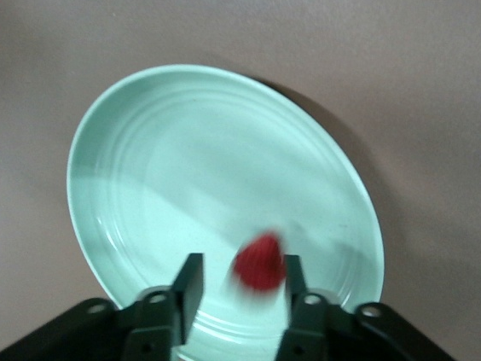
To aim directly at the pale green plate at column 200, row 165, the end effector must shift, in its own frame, up.
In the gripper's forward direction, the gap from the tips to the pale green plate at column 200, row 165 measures 1.6 in.
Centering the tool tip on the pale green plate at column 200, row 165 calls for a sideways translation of 1.1 in left.
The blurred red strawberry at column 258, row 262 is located 0.8 in from the end effector's fingertips.
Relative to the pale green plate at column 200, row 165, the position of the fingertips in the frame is lower.
